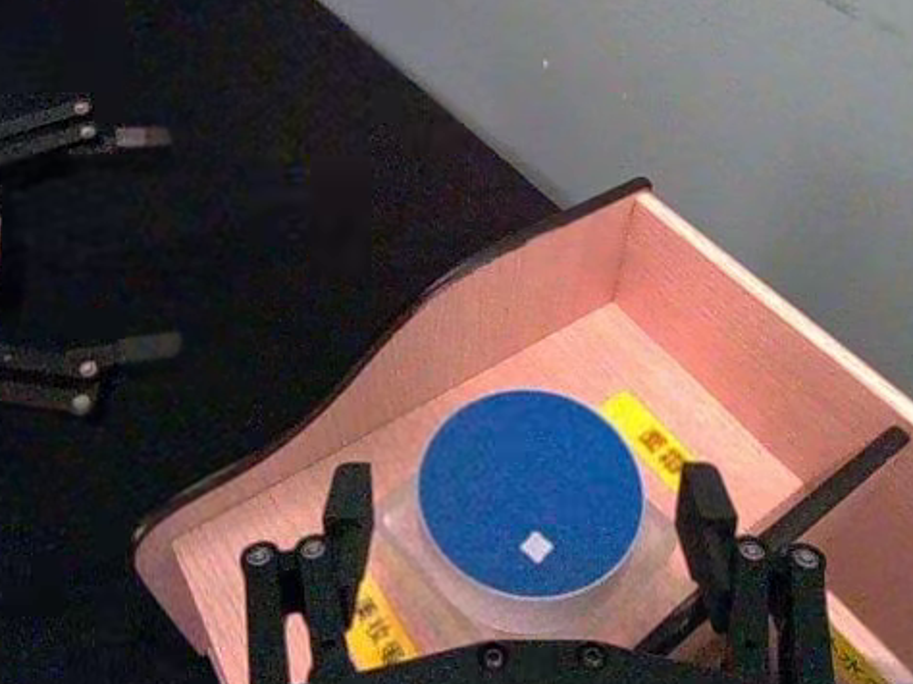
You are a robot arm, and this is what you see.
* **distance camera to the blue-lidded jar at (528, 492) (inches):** 6.8
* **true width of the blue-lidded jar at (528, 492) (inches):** 1.9
